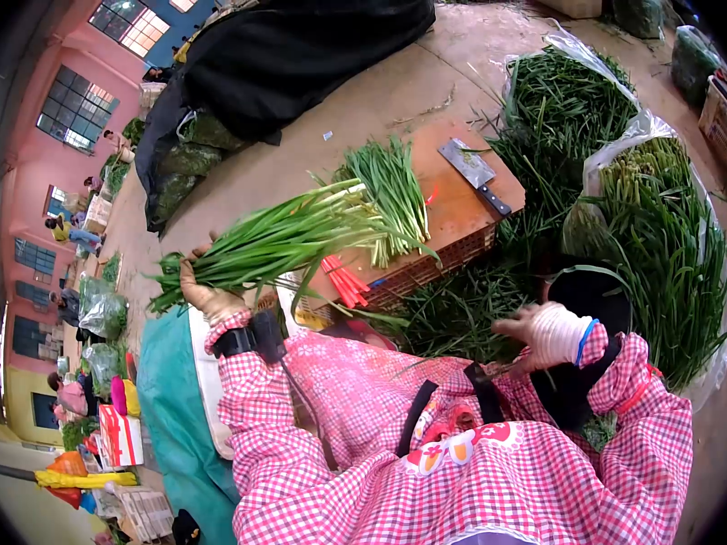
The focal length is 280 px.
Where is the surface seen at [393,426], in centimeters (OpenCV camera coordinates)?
(5.4, 27.1, 43.6)

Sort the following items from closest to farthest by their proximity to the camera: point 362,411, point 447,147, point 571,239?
point 362,411 < point 571,239 < point 447,147

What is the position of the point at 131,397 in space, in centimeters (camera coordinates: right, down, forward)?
(-181.9, 97.8, 145.8)

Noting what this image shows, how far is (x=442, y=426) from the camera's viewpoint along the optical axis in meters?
0.378

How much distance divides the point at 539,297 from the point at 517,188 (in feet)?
1.033

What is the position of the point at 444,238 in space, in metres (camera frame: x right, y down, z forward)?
(0.185, -0.077, 0.619)

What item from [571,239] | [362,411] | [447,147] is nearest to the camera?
[362,411]

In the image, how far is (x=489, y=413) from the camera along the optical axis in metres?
0.383

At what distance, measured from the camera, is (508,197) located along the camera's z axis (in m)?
0.563

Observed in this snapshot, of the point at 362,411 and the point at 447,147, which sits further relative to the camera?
the point at 447,147

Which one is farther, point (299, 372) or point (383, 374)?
point (383, 374)

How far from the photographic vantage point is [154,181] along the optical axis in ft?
4.625

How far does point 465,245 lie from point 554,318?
0.414 metres

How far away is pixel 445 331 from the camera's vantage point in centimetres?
74.4

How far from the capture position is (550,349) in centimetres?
29.6

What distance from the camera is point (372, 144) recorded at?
0.751 m

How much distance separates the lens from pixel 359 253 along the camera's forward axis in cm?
70.2

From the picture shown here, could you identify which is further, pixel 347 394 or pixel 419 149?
pixel 419 149

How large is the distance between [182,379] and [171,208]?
1516mm

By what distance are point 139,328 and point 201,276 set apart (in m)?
1.992

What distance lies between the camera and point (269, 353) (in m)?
0.349

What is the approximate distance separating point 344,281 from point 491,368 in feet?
1.261

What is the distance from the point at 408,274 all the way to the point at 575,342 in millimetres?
481
